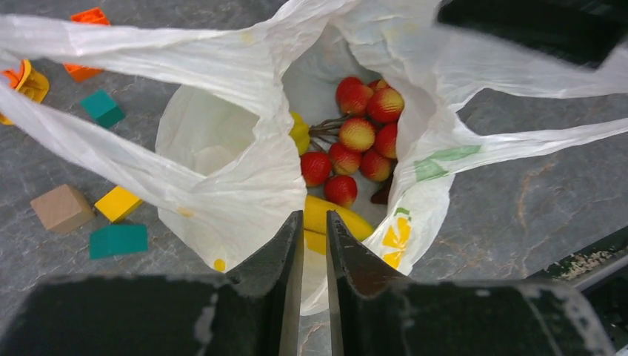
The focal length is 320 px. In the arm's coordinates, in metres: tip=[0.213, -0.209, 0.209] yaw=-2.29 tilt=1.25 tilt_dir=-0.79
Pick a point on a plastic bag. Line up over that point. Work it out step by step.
Plastic bag: at (221, 182)
Spot straight below the gripper: (275, 263)
Offset right in the picture ~ -0.048 m
Offset up in the picture ~ 0.030 m
Picture right, in the arm's axes = (cos(yaw), sin(yaw)) = (cos(-2.29), sin(-2.29)) = (-0.659, -0.752)
Picture up, in the arm's axes = (-sin(yaw), cos(yaw)) = (0.752, -0.659)
Move = offset right * picture right + offset up * picture up = -0.048 * (-0.659, -0.752) + 0.030 * (0.752, -0.659) = (0.054, 0.016) m
New position = tip + move = (0.213, -0.209) + (0.054, 0.016) = (0.267, -0.193) m
Length of the move = sqrt(0.054**2 + 0.016**2) = 0.056 m
Already lined up (within 0.02 m)? 0.056 >= 0.02, so no
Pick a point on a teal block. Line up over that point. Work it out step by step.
Teal block: at (118, 239)
Spot straight below the gripper: (275, 263)
Offset right in the picture ~ -0.145 m
Offset up in the picture ~ 0.017 m
Picture right, in the arm's axes = (cos(yaw), sin(yaw)) = (cos(-2.29), sin(-2.29)) = (-0.659, -0.752)
Picture up, in the arm's axes = (-sin(yaw), cos(yaw)) = (0.752, -0.659)
Move = offset right * picture right + offset up * picture up = -0.145 * (-0.659, -0.752) + 0.017 * (0.752, -0.659) = (0.108, 0.098) m
New position = tip + move = (0.213, -0.209) + (0.108, 0.098) = (0.321, -0.111) m
Length of the move = sqrt(0.108**2 + 0.098**2) = 0.146 m
Already lined up (within 0.02 m)? 0.146 >= 0.02, so no
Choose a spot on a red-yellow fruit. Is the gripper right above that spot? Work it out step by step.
Red-yellow fruit: at (356, 133)
Spot straight below the gripper: (275, 263)
Offset right in the picture ~ 0.070 m
Offset up in the picture ~ 0.119 m
Picture right, in the arm's axes = (cos(yaw), sin(yaw)) = (cos(-2.29), sin(-2.29)) = (-0.659, -0.752)
Picture up, in the arm's axes = (-sin(yaw), cos(yaw)) = (0.752, -0.659)
Move = offset right * picture right + offset up * picture up = 0.070 * (-0.659, -0.752) + 0.119 * (0.752, -0.659) = (0.043, -0.131) m
New position = tip + move = (0.213, -0.209) + (0.043, -0.131) = (0.256, -0.340) m
Length of the move = sqrt(0.043**2 + (-0.131)**2) = 0.138 m
Lined up (within 0.02 m)? 0.138 >= 0.02, so no
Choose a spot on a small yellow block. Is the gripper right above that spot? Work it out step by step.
Small yellow block: at (118, 203)
Spot straight below the gripper: (275, 263)
Offset right in the picture ~ -0.153 m
Offset up in the picture ~ 0.051 m
Picture right, in the arm's axes = (cos(yaw), sin(yaw)) = (cos(-2.29), sin(-2.29)) = (-0.659, -0.752)
Picture up, in the arm's axes = (-sin(yaw), cos(yaw)) = (0.752, -0.659)
Move = offset right * picture right + offset up * picture up = -0.153 * (-0.659, -0.752) + 0.051 * (0.752, -0.659) = (0.139, 0.081) m
New position = tip + move = (0.213, -0.209) + (0.139, 0.081) = (0.352, -0.128) m
Length of the move = sqrt(0.139**2 + 0.081**2) = 0.161 m
Lined up (within 0.02 m)? 0.161 >= 0.02, so no
